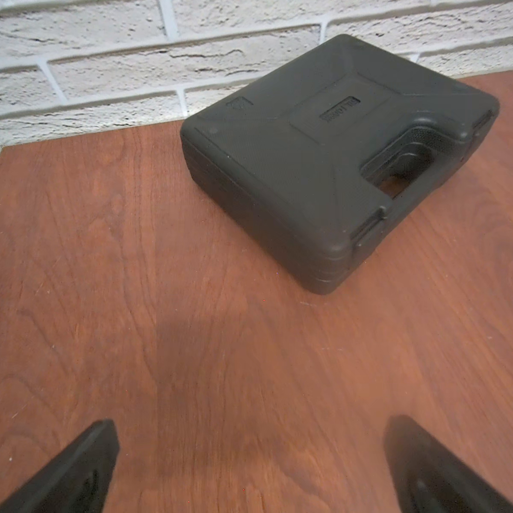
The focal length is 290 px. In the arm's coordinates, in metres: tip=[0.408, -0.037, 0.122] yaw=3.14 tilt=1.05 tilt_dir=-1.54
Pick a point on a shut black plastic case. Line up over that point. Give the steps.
Shut black plastic case: pixel (334, 164)
Where the gripper would land: (265, 441)
Gap right in the picture ~ 0.059 m
Gap up in the picture ~ 0.168 m
Picture right, in the arm's axes = (cos(yaw), sin(yaw)) = (cos(3.14), sin(3.14)) = (-1.000, 0.002)
Picture up, in the arm's axes = (-sin(yaw), cos(yaw)) = (-0.002, -1.000)
Move = gap right * picture right + gap up * picture up = 0.059 * (-1.000, 0.002) + 0.168 * (-0.002, -1.000) = (-0.059, -0.168) m
Goal = tip + move = (0.408, -0.037) + (-0.059, -0.168) = (0.349, -0.205) m
Length of the move = sqrt((-0.059)**2 + (-0.168)**2) = 0.178 m
Lined up before moving (within 0.02 m)? 0.178 >= 0.02, so no
